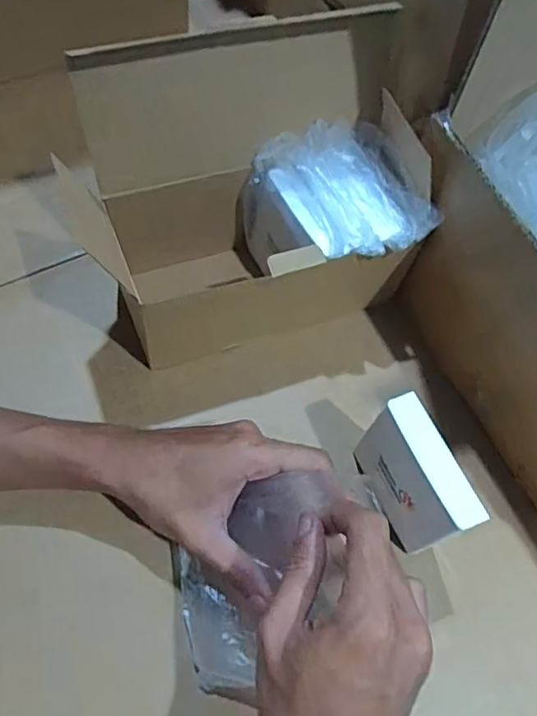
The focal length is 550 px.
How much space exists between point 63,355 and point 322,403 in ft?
0.669

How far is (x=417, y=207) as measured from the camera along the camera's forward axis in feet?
1.283

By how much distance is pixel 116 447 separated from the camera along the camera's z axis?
33.4cm

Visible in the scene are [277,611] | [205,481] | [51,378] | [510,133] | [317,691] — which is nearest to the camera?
[317,691]

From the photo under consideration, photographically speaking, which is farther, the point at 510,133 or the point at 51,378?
the point at 51,378

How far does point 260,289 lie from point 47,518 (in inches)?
8.32

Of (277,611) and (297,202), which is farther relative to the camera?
(297,202)

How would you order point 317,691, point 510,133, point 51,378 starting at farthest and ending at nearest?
point 51,378, point 510,133, point 317,691

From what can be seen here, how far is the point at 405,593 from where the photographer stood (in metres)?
0.265

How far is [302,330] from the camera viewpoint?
18.06 inches

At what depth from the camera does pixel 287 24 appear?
0.344m

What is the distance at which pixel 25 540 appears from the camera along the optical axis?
363 mm

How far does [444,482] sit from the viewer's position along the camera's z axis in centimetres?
32.8

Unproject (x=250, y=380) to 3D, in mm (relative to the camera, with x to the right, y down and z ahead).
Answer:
(-14, 18, 430)

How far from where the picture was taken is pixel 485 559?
15.40 inches

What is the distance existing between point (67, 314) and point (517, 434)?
0.354m

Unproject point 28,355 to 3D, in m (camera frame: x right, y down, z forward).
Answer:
(-0.185, -0.002, 0.423)

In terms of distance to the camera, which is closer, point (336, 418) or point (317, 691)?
point (317, 691)

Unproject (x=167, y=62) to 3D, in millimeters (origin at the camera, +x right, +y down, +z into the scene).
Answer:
(-60, -176, 336)

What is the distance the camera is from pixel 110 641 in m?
0.348

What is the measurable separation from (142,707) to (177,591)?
6.9cm

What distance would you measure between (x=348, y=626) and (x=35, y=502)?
9.18 inches

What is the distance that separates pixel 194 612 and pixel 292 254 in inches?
9.41
